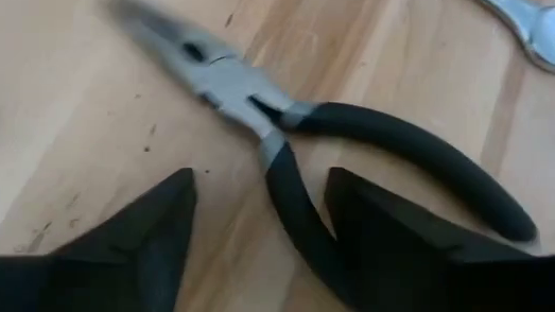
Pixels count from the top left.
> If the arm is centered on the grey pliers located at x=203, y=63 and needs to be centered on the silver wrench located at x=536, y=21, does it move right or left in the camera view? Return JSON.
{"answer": "right"}
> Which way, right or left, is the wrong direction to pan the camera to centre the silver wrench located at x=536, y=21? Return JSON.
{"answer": "left"}
